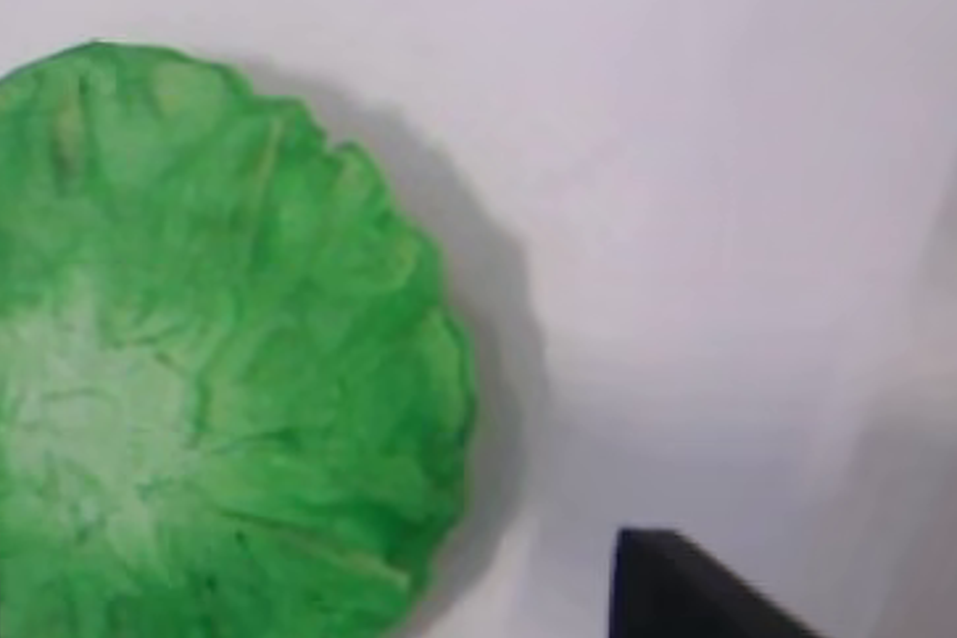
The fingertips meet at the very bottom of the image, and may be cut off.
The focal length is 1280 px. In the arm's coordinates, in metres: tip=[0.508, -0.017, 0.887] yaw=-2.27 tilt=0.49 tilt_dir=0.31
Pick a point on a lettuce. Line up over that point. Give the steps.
Lettuce: at (151, 394)
Spot straight below the gripper: (541, 433)
Error right in the picture ≈ -0.055 m
Error up in the picture ≈ 0.008 m
Picture right, in the arm's axes = (cos(yaw), sin(yaw)) = (cos(-2.27), sin(-2.27)) = (-0.644, -0.765)
Picture up, in the arm's axes = (-sin(yaw), cos(yaw)) = (0.765, -0.644)
Move = error right * picture right + error up * picture up = -0.055 * (-0.644, -0.765) + 0.008 * (0.765, -0.644) = (0.042, 0.037) m
Target = tip + move = (0.508, -0.017) + (0.042, 0.037) = (0.550, 0.020) m
Length of the move = sqrt(0.042^2 + 0.037^2) = 0.056 m
Lined up before moving (within 0.02 m)? 0.056 >= 0.02, so no
